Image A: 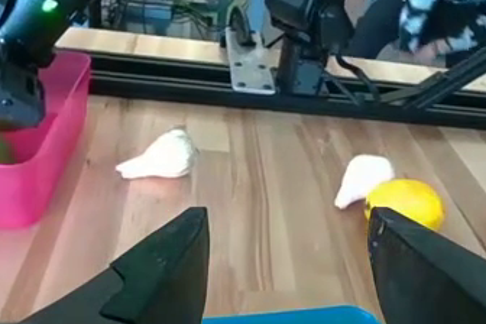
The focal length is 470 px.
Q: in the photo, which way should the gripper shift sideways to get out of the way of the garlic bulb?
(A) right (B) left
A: A
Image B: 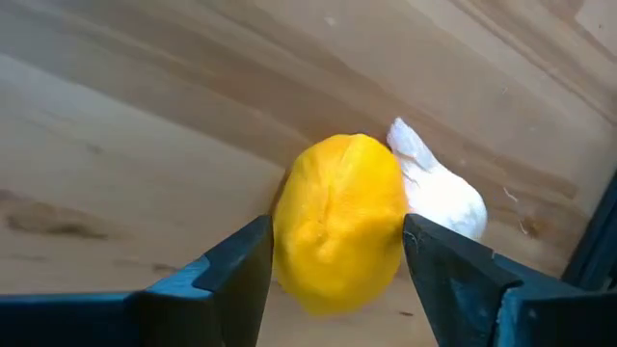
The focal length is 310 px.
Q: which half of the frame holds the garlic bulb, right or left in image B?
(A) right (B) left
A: A
